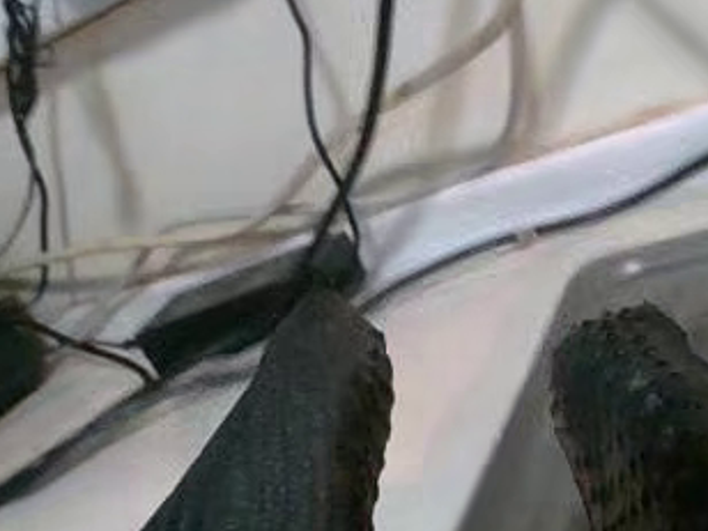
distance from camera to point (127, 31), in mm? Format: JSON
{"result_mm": 527}

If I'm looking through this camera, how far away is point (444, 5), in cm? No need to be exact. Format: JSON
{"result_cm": 45}

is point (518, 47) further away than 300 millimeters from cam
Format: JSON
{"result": true}

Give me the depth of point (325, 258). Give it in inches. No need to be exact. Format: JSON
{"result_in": 19}

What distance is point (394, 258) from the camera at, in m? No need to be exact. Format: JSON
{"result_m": 0.50}

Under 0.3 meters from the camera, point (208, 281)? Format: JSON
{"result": false}

